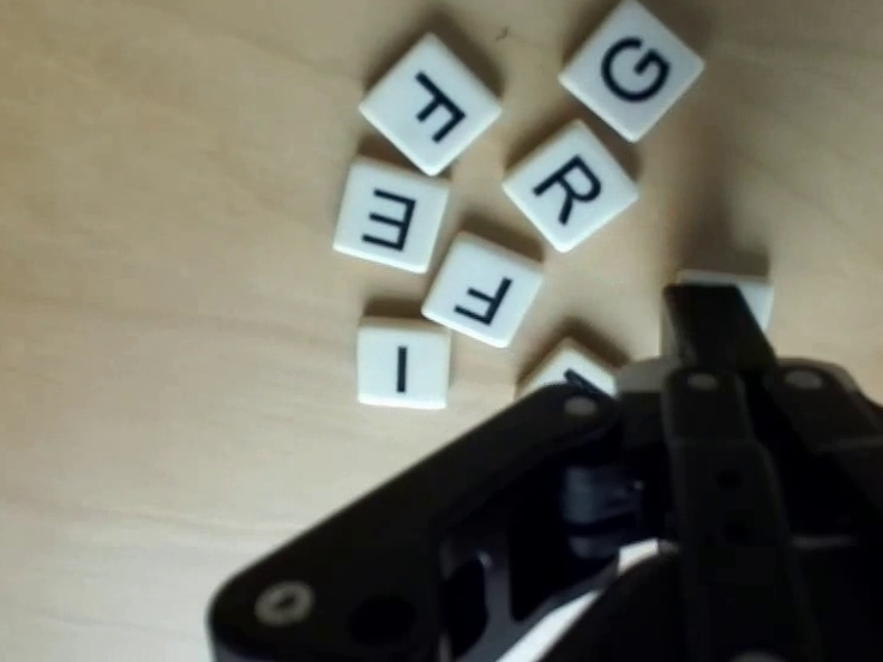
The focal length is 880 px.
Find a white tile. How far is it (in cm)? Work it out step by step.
Pixel: (631, 72)
Opposite edges: (595, 112), (667, 30)
Apparent size = sqrt((667 - 595)^2 + (112 - 30)^2) = 109 px
Real size ≈ 1.9 cm
Depth = focal length * real size / apparent size = 880 * 1.9 / 109 = 15.3 cm
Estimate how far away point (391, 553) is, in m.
0.092
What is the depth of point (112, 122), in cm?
16.0
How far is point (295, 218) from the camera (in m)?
0.168
